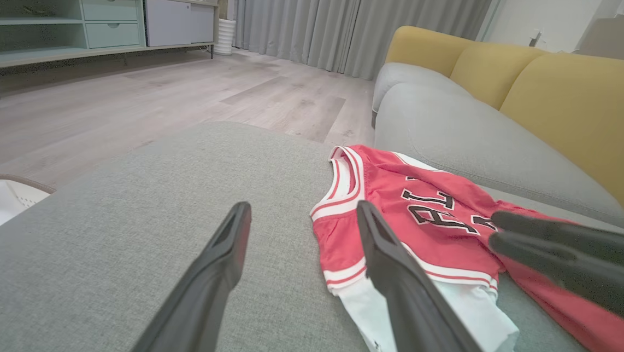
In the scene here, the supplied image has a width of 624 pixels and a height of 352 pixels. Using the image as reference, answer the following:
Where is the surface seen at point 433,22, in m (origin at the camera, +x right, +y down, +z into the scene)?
(1.400, -1.775, 3.157)

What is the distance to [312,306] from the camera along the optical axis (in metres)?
0.20

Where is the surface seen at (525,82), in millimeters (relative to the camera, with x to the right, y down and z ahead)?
(1052, -458, 1327)

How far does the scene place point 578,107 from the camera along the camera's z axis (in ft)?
3.09

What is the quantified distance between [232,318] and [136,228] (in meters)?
0.13

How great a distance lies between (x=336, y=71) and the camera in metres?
3.60

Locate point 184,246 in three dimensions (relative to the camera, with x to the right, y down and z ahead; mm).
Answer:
(-110, 60, 223)

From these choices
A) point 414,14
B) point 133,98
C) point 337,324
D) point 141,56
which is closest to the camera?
point 337,324

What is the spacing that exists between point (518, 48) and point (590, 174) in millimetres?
1136

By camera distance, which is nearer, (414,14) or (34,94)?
(34,94)

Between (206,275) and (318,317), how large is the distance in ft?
0.49

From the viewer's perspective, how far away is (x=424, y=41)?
8.179ft

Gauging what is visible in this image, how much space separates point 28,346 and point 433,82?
1.89 metres

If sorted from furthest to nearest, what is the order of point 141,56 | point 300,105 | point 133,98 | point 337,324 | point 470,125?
point 141,56, point 300,105, point 133,98, point 470,125, point 337,324

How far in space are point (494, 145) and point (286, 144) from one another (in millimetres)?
589

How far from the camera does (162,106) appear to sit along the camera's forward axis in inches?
56.56

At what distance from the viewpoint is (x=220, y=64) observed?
2610 mm

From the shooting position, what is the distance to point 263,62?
316.4 centimetres

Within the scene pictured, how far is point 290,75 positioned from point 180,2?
114.3cm

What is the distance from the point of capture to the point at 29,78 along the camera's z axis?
1430 mm

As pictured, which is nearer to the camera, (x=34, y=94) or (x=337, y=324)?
(x=337, y=324)

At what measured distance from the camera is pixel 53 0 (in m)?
1.36

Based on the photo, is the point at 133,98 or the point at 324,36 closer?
the point at 133,98
